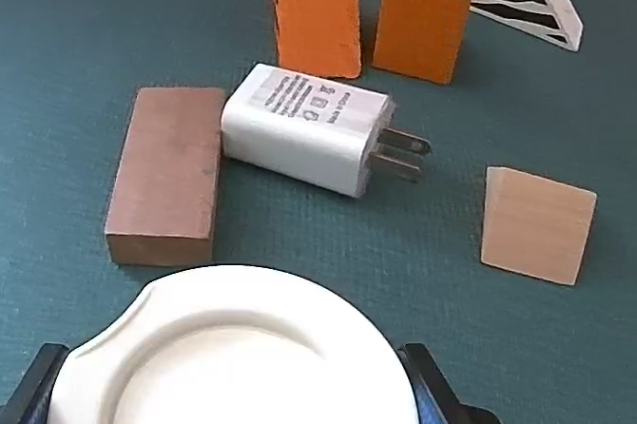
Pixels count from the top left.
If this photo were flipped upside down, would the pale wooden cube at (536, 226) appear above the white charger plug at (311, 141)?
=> yes
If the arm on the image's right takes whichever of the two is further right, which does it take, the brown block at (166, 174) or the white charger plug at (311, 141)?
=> the white charger plug
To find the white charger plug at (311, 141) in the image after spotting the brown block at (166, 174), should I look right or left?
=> right
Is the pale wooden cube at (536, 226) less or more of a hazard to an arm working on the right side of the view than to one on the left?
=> more
